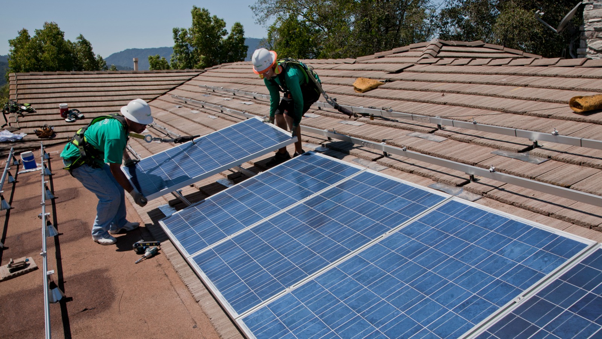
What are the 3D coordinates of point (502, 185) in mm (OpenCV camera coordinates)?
(2110, 171, 4617)

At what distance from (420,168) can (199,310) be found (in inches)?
121

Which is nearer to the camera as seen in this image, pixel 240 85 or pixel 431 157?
pixel 431 157

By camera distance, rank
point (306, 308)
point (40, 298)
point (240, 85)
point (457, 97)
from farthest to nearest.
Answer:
1. point (240, 85)
2. point (457, 97)
3. point (40, 298)
4. point (306, 308)

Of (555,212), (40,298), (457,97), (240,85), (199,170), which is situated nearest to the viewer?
(555,212)

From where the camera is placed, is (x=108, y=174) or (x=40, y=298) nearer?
(x=40, y=298)

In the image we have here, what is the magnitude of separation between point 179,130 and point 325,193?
6891mm

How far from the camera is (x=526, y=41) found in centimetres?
2612

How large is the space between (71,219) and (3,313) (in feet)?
8.40

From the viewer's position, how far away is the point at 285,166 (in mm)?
5988

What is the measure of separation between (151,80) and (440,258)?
1806 cm

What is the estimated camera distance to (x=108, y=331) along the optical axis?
4148 mm

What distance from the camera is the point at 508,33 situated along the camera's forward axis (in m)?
26.3

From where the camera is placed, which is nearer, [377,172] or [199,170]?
[377,172]

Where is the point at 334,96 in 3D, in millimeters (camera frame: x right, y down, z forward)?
(772, -1696, 10219)

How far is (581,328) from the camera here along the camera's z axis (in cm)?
250

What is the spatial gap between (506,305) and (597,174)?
2327 mm

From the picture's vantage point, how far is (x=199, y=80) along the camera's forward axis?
18.6m

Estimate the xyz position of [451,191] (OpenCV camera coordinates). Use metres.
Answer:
(1.61, 0.24, 4.72)

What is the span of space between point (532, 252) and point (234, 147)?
14.9 ft

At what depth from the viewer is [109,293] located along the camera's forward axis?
188 inches

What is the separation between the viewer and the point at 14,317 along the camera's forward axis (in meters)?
4.67

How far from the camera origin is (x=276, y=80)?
6.71 m
